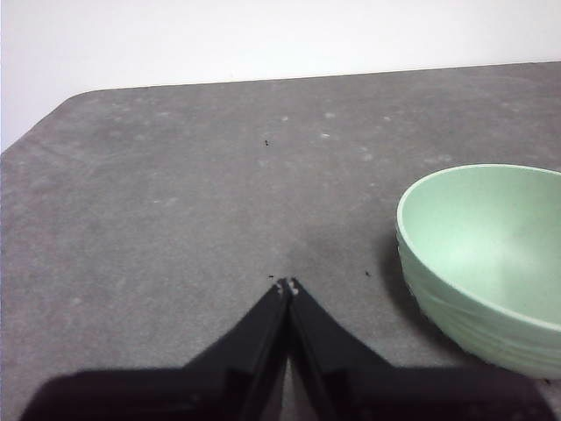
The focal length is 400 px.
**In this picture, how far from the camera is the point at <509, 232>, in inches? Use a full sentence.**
The distance from the camera to the point at <509, 232> is 11.6 in.

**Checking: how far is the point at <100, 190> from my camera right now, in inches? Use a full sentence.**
The camera is separated from the point at <100, 190> by 17.1 in.

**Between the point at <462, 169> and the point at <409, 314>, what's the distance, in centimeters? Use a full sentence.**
Going straight from the point at <462, 169> to the point at <409, 314> covers 10.8 cm.

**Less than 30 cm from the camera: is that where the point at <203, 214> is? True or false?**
False

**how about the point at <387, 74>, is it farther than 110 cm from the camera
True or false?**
False

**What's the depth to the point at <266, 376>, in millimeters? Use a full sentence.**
The range from the camera to the point at <266, 376> is 89 mm.

